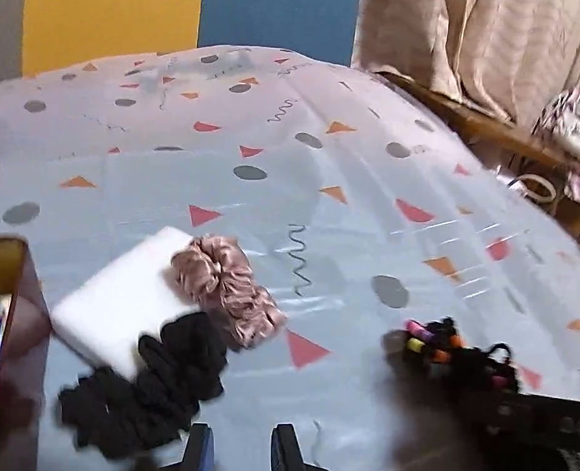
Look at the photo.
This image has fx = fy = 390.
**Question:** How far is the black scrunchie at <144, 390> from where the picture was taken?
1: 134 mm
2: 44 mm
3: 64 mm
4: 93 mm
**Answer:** 1

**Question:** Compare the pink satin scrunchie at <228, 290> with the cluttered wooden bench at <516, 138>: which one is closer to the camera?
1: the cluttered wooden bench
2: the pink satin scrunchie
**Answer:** 2

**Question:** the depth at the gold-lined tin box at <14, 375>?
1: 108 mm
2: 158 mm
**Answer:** 1

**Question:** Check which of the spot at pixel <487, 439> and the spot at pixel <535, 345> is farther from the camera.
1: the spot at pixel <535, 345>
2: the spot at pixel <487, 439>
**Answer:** 1

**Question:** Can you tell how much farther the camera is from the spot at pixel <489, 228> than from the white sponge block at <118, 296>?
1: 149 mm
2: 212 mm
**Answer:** 2

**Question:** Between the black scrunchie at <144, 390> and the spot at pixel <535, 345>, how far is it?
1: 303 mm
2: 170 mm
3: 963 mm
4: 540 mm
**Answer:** 1

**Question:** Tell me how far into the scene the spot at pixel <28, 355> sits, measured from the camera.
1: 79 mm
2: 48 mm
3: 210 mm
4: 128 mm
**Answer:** 4

